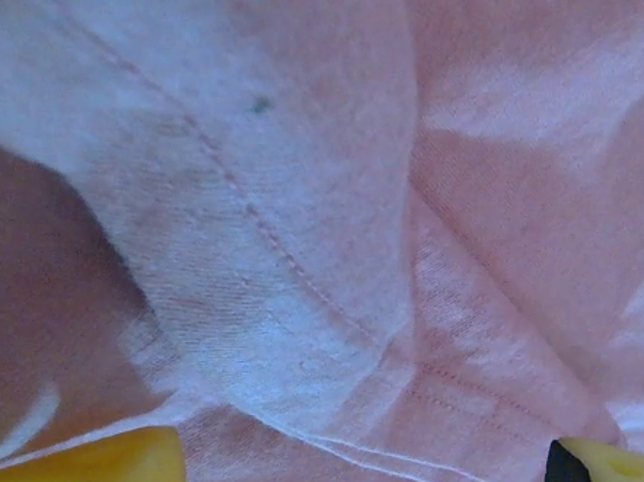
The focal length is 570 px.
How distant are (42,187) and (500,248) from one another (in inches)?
3.69

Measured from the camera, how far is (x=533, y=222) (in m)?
0.13

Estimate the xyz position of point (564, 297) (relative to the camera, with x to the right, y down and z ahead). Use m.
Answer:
(0.064, 0.015, 0.147)

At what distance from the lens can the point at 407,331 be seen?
0.12m

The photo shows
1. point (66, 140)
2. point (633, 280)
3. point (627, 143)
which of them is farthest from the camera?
point (633, 280)

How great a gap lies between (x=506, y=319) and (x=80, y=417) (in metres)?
0.10

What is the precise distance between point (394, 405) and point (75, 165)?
0.281 ft

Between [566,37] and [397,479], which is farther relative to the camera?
[397,479]

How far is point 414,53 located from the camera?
0.335 ft

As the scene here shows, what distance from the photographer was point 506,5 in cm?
10.6

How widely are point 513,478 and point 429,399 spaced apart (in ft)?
0.17

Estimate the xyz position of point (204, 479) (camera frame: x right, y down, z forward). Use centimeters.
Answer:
(-2.5, 5.1, 12.3)

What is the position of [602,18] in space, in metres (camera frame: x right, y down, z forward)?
(0.058, -0.046, 0.116)

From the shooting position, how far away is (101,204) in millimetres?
87

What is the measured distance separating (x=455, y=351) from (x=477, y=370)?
0.01m

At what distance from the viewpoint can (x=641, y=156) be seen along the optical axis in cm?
13.7

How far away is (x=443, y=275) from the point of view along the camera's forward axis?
0.13 m

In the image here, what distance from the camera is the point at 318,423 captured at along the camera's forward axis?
116 millimetres

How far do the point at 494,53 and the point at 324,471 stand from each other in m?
0.10

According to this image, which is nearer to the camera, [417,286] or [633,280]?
[417,286]

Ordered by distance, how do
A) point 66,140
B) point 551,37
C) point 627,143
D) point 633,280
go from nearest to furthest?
point 66,140 → point 551,37 → point 627,143 → point 633,280

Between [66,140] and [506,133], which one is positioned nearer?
[66,140]

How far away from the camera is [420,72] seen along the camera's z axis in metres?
0.10
